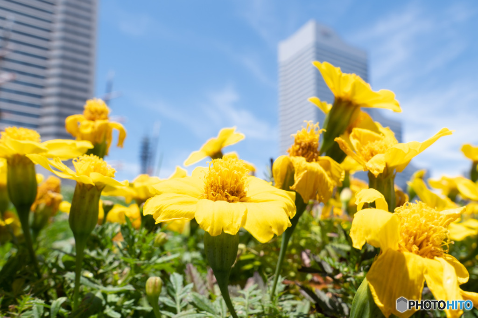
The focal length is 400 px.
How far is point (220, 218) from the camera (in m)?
0.114
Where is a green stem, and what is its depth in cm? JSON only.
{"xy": [286, 239], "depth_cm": 14.9}
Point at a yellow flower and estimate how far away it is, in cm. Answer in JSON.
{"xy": [224, 201], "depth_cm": 12.5}
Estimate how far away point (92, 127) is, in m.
0.199
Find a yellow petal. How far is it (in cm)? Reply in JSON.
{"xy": [410, 151], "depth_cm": 12.8}
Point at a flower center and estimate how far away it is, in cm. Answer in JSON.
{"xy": [424, 230], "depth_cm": 11.7}
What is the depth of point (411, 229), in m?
0.118
